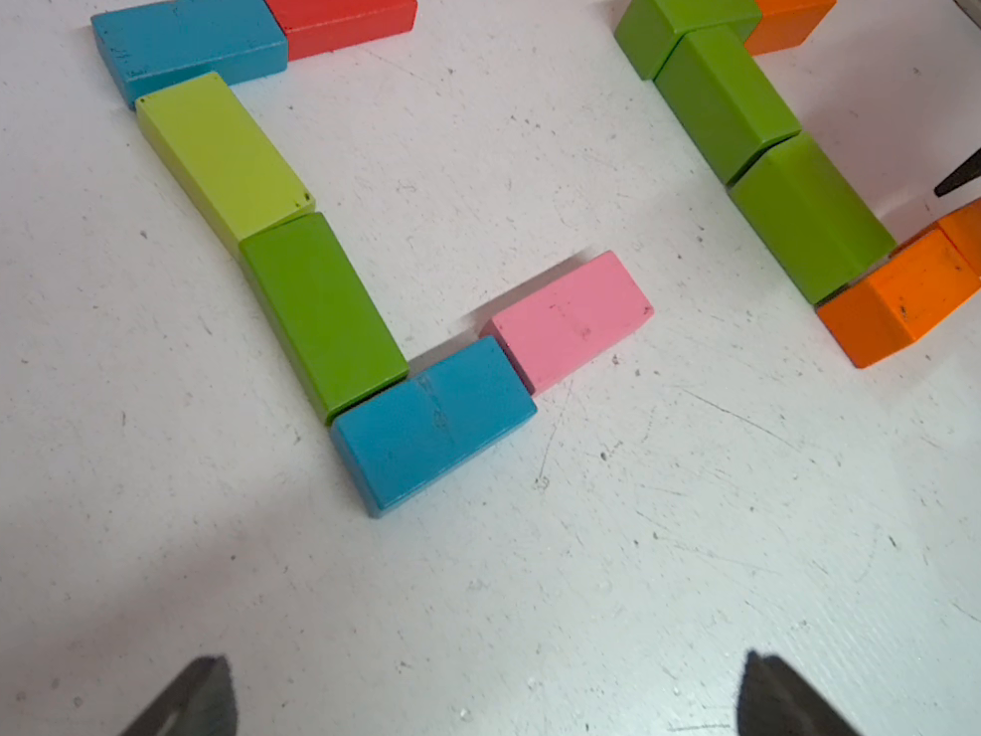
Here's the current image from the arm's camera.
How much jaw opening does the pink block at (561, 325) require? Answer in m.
0.029m

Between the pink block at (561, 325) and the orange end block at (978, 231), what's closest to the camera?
The pink block

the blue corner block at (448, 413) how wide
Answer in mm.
29mm

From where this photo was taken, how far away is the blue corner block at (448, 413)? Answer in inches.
8.1in

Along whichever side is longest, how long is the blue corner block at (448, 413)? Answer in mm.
60mm

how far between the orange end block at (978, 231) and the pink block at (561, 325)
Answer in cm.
20.3cm

